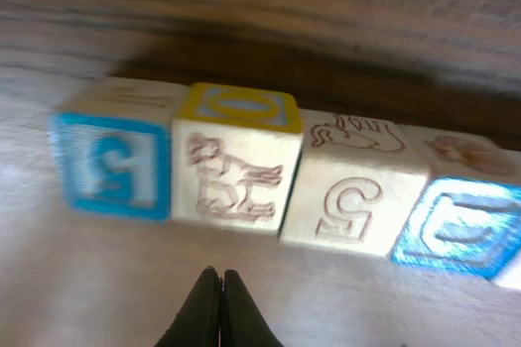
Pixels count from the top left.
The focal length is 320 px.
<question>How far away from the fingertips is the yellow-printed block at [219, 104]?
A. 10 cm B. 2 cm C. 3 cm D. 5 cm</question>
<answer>D. 5 cm</answer>
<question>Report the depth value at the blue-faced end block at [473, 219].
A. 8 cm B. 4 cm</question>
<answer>A. 8 cm</answer>
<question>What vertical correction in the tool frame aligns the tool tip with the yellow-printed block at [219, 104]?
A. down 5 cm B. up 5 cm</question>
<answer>B. up 5 cm</answer>
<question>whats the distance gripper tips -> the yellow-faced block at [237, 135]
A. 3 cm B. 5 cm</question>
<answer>B. 5 cm</answer>
